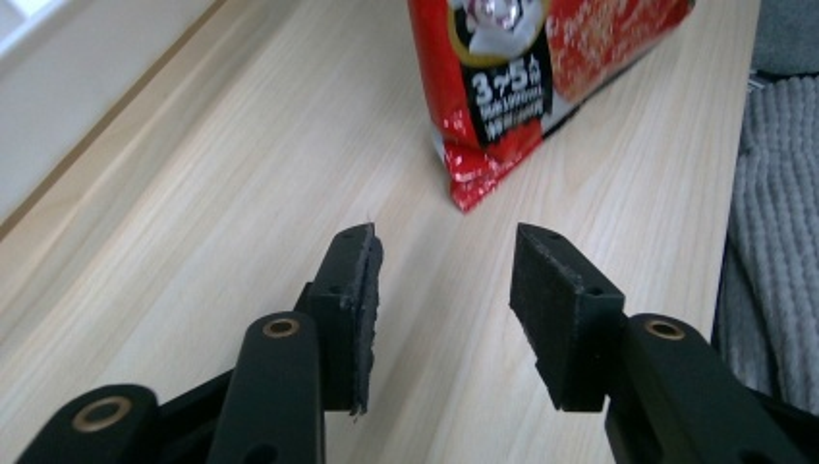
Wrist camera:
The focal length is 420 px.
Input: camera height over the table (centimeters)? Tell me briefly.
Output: The camera is at 15.0cm.
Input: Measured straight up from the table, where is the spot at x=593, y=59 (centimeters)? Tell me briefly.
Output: It's 3.4cm up.
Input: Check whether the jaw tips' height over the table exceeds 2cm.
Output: Yes
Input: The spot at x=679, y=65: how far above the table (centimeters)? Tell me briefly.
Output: It's 0.0cm up.
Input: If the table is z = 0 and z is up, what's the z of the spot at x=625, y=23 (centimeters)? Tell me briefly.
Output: It's 4.1cm up.
